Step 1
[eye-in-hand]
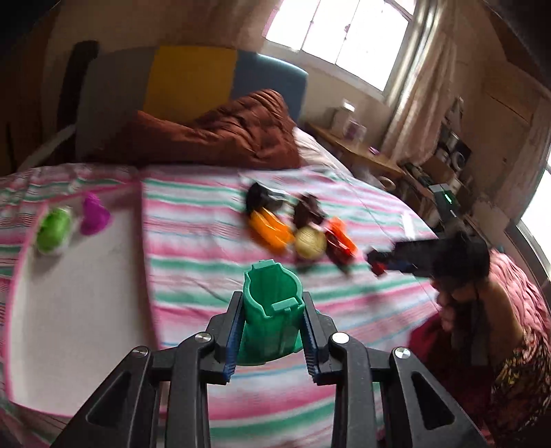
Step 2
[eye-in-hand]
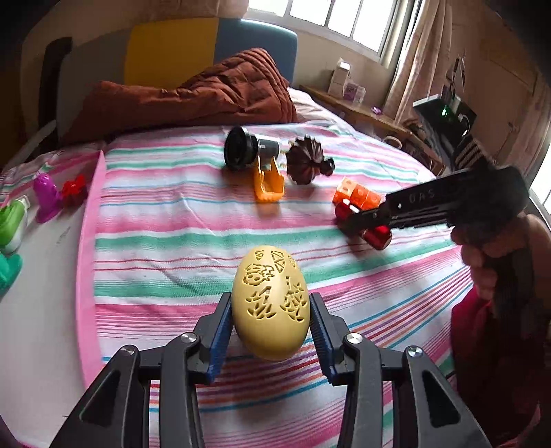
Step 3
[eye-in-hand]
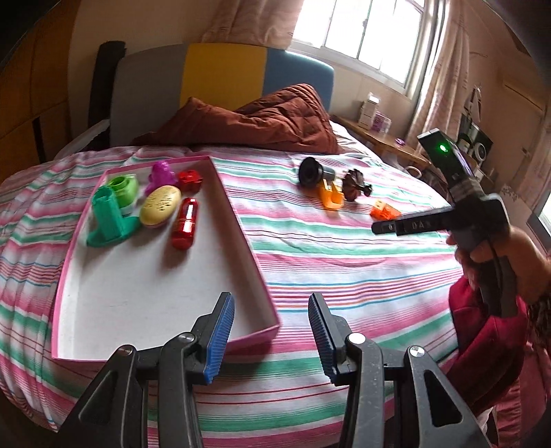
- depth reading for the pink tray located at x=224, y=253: 22 centimetres
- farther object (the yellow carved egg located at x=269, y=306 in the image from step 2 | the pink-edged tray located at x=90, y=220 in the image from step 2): the pink-edged tray
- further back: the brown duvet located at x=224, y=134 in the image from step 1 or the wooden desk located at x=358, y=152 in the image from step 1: the wooden desk
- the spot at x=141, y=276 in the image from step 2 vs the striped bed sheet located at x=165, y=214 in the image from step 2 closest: the spot at x=141, y=276 in the image from step 2
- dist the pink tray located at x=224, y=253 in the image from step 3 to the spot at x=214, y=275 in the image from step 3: 3 centimetres
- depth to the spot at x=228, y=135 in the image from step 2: 24 centimetres
